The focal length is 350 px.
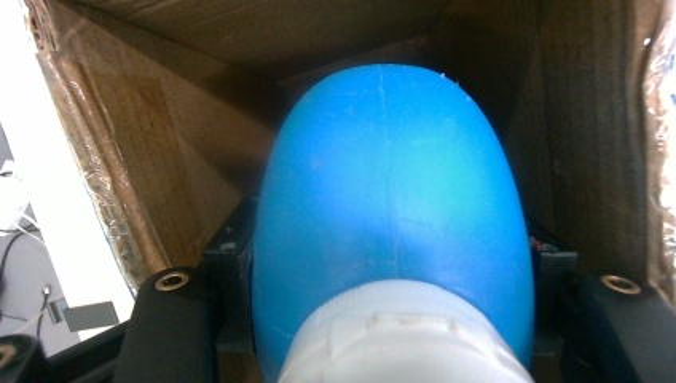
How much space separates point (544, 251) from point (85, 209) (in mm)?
316

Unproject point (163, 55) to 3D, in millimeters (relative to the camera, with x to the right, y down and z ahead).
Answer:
(-47, -37, 94)

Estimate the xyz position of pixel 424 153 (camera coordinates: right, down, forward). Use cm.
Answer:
(1.8, -0.8, 7.0)

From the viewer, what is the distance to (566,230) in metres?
0.075

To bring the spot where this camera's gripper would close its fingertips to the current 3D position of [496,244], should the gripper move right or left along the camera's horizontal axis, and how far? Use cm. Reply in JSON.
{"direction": "right", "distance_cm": 2.1}

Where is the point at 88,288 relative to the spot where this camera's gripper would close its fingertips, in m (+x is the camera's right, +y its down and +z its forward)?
(-0.222, 0.075, 0.178)

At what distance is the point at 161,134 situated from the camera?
0.089 meters

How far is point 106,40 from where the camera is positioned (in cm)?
7.4

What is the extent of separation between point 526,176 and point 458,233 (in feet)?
0.161

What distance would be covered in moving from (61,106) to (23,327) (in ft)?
4.783

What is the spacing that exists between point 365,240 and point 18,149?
12.85 inches

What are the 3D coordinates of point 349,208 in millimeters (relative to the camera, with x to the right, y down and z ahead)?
(3, 3, 67)

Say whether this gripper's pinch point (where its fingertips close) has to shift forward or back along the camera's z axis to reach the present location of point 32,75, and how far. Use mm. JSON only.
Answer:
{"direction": "forward", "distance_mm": 138}

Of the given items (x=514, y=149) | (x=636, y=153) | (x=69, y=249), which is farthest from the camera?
(x=69, y=249)

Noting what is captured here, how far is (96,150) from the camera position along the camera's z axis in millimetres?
67

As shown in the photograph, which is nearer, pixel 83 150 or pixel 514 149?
pixel 83 150

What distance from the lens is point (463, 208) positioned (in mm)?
68

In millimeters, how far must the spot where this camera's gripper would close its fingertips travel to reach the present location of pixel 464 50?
81

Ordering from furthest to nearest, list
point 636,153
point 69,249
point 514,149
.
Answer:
point 69,249 > point 514,149 > point 636,153

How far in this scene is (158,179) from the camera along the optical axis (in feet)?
0.279

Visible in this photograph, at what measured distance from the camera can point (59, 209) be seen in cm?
27.5

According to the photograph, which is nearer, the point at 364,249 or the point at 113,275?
the point at 364,249

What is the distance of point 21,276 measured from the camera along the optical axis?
105.1cm

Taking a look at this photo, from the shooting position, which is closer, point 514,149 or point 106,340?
point 106,340

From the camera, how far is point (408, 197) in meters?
0.067

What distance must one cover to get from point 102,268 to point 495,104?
0.313m
